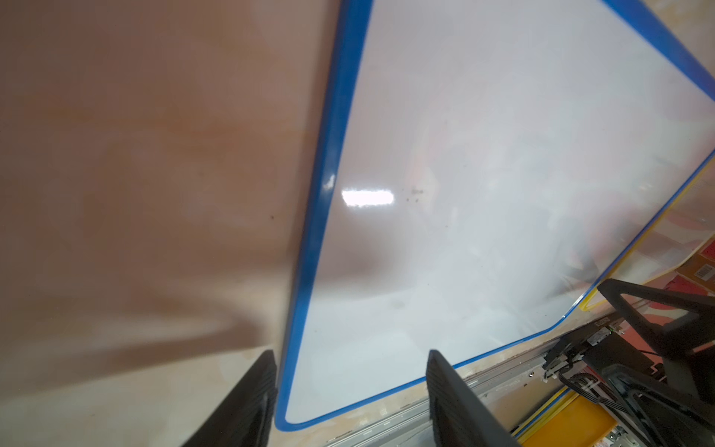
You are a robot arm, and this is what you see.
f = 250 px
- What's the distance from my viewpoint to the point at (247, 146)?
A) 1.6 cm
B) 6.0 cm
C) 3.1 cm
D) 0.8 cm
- B
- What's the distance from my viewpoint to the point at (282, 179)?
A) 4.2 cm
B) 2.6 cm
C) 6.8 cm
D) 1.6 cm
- C
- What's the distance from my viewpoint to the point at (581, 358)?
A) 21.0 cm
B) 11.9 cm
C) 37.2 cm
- C
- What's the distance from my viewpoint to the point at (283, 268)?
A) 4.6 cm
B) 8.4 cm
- B
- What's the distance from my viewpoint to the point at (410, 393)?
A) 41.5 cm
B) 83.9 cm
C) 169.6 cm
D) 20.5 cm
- D
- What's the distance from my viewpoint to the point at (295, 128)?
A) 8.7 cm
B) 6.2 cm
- B
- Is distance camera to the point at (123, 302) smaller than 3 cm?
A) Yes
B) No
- B
